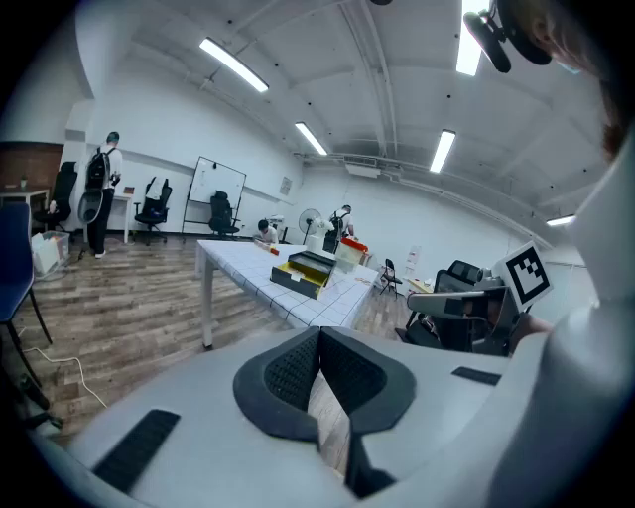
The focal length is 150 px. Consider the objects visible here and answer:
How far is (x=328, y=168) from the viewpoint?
15.818 ft

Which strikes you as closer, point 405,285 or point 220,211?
point 220,211

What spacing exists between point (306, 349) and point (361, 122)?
3.990 meters

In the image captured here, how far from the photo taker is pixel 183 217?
246.9cm

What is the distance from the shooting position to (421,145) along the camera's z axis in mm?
2522

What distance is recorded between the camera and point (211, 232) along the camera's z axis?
3.127 metres

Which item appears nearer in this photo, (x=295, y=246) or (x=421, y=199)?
(x=295, y=246)

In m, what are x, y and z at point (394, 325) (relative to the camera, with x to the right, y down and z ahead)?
(1.116, 1.079, 1.948)

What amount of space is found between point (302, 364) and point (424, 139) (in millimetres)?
3996

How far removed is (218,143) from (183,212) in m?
1.701

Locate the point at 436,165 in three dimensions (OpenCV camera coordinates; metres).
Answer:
(2.208, -1.659, 2.150)

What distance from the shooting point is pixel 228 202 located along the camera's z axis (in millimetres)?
2934

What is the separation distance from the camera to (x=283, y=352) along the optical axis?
64mm

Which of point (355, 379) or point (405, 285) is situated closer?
point (355, 379)

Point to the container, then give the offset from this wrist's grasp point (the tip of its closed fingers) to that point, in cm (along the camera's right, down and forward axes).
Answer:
[306, 271], offset (-6.5, 3.0, 56.2)

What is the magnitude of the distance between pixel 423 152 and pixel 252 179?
434.7 cm

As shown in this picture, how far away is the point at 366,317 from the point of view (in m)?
2.023

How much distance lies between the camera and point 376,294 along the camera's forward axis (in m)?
3.149
